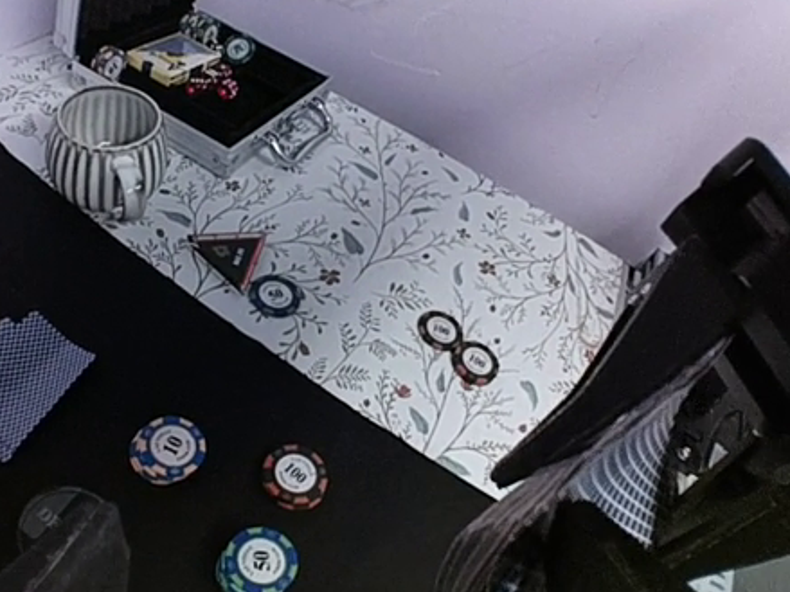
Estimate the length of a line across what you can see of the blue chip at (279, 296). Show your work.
Physical span: about 4.1 cm
Opposite edges: (249, 296), (301, 296)
Span in pixels = 301 - 249 = 52 px
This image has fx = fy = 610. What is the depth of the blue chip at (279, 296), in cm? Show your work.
Distance from the camera = focal length * physical span / span in pixels = 610 * 4.1 / 52 = 48.1 cm
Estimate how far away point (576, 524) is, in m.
0.081
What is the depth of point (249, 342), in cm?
43.4
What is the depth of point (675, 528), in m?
0.122
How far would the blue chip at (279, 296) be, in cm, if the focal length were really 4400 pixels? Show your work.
Distance from the camera = focal length * physical span / span in pixels = 4400 * 4.1 / 52 = 346.9 cm
